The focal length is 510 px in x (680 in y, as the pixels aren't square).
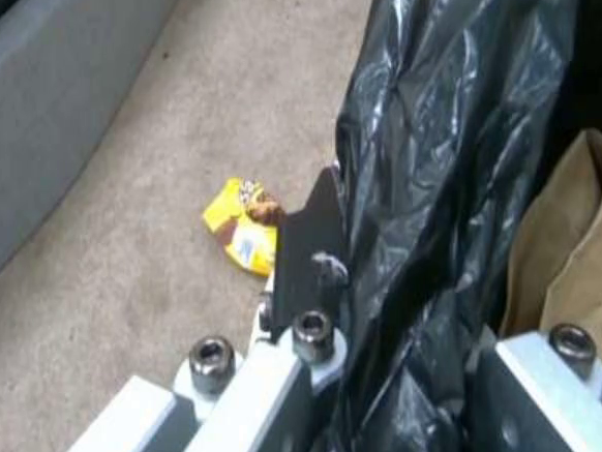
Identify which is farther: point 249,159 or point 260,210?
point 249,159

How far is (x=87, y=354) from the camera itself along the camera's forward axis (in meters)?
0.525

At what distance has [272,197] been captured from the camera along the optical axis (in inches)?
22.72

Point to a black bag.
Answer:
(455, 102)

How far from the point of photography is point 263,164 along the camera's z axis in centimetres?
65.1

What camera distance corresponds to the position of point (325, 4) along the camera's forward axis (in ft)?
2.767

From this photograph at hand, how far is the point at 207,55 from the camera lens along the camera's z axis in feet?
2.637

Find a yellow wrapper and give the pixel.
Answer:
(244, 223)

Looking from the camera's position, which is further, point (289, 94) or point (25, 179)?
point (289, 94)

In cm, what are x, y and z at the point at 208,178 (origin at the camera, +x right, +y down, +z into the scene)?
(-11.9, -4.6, 65.0)

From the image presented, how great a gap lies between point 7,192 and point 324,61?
1.474ft

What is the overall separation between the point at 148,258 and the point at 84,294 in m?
0.076

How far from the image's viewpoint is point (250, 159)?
661mm

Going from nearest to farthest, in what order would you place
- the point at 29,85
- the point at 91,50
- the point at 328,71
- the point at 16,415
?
the point at 16,415 < the point at 29,85 < the point at 91,50 < the point at 328,71

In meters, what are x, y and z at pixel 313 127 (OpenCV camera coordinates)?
(0.018, -0.100, 0.680)

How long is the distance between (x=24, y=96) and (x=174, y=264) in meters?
0.226

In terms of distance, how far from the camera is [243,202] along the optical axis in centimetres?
58.1

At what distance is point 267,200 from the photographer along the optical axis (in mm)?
576

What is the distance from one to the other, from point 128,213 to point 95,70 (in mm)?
169
